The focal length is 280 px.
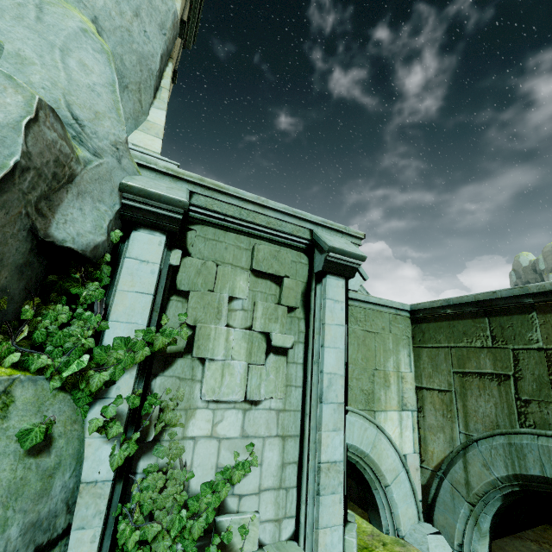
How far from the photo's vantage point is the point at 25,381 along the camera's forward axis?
2838mm

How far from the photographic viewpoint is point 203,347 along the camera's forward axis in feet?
14.5

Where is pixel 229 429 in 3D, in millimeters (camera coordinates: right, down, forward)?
(-739, 2453, 4422)

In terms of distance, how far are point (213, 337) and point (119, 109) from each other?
3674 millimetres

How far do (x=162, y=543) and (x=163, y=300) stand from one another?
3.17 m

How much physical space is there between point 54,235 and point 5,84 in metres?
1.37

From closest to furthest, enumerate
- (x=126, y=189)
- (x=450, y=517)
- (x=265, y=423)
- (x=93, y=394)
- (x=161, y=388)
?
(x=93, y=394) < (x=126, y=189) < (x=161, y=388) < (x=265, y=423) < (x=450, y=517)

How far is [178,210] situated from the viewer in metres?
4.11

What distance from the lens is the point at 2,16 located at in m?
3.21

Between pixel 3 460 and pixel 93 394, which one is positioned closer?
pixel 3 460

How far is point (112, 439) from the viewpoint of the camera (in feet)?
11.2

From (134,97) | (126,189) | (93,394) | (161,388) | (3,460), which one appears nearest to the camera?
(3,460)

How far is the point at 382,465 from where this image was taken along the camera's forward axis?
566 centimetres

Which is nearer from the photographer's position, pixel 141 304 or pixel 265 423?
pixel 141 304

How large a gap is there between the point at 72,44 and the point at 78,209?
233 centimetres

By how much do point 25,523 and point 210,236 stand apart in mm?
4034

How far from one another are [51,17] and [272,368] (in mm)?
5915

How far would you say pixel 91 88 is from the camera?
371 centimetres

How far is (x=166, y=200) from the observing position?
4.02 metres

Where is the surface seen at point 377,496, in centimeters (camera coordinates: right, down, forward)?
(209, 453, 568)

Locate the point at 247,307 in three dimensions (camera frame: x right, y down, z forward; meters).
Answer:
(-0.53, 0.57, 5.03)

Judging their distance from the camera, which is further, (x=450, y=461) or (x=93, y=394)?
(x=450, y=461)

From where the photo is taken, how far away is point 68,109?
3320 mm
